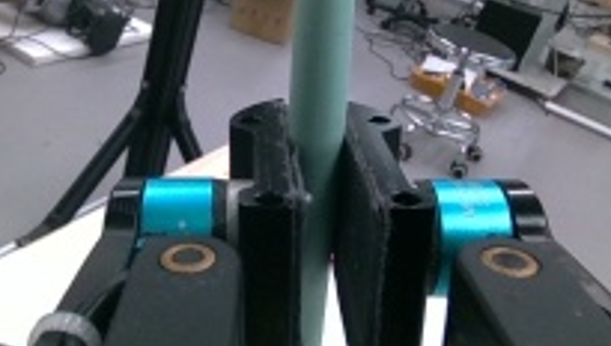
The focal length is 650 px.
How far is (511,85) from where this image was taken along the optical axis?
3.40m

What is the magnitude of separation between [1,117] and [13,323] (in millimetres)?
1546

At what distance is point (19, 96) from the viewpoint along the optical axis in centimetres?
195.5

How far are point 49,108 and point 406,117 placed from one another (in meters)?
1.27

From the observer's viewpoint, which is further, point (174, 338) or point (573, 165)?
point (573, 165)

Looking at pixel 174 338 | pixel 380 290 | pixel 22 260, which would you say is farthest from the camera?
pixel 22 260

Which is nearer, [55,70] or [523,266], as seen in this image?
[523,266]

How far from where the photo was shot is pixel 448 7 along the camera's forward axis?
4044 mm

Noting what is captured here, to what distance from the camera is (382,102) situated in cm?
276.1

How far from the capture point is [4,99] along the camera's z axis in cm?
192.0

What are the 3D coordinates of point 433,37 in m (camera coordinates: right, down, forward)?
(0.439, -0.472, 2.264)

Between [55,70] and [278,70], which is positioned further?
[278,70]

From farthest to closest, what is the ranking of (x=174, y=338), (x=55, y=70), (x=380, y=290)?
(x=55, y=70) → (x=380, y=290) → (x=174, y=338)

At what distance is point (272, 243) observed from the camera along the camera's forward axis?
81 mm

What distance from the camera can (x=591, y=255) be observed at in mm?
2152

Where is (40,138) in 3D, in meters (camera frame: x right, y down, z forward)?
(-0.768, -0.098, 1.807)

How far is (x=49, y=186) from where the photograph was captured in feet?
5.39

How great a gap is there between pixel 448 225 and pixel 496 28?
3.55 m

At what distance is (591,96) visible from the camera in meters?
3.61

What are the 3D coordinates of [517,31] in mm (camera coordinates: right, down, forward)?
(1075, -730, 3379)

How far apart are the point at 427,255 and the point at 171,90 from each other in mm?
1476

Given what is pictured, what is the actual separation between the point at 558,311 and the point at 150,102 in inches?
59.41

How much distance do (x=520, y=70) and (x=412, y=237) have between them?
11.846ft
